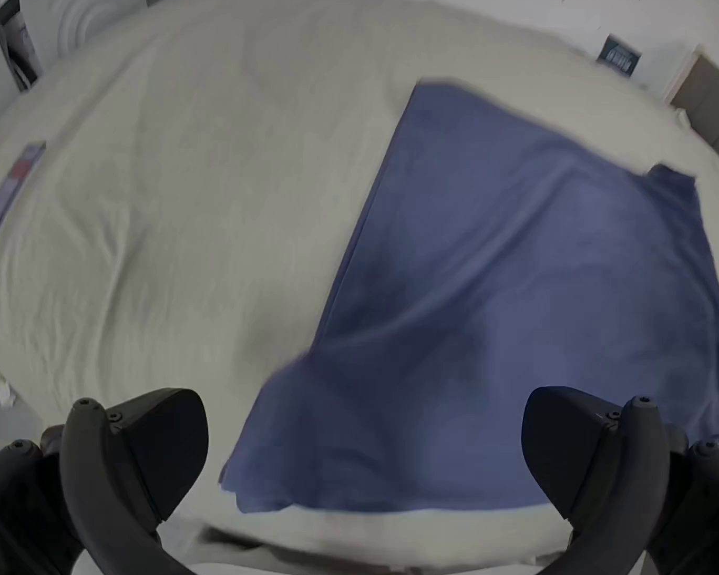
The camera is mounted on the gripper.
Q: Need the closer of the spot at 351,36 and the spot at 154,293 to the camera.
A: spot at 154,293
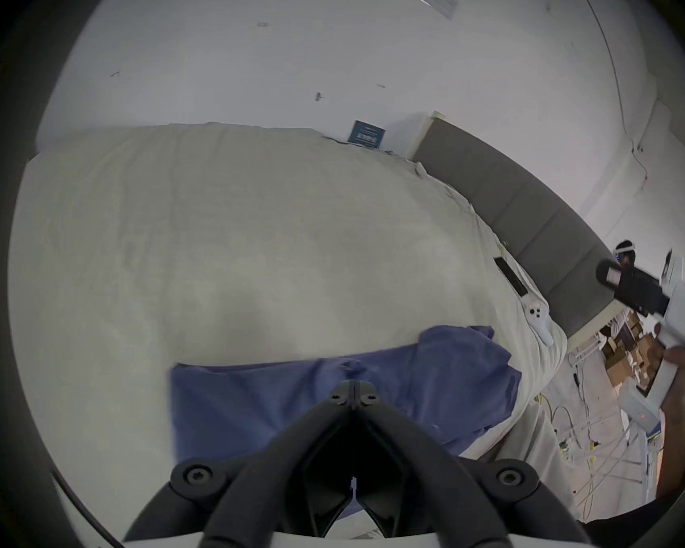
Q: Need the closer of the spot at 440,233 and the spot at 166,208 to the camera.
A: spot at 166,208
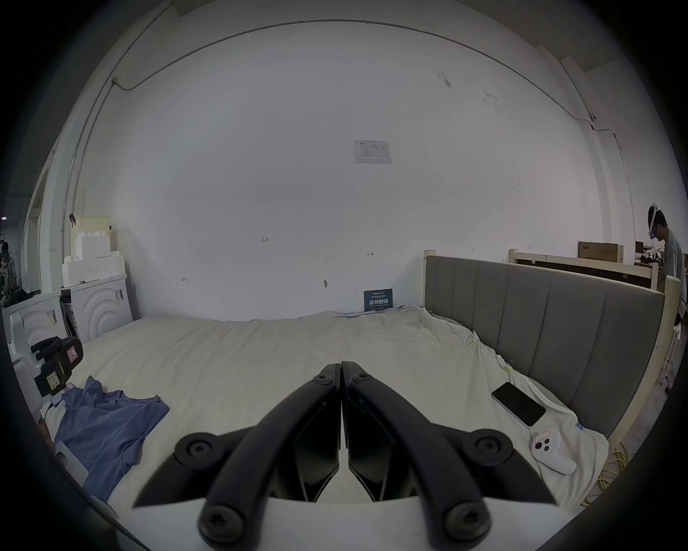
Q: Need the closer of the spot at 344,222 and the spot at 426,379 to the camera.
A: spot at 426,379
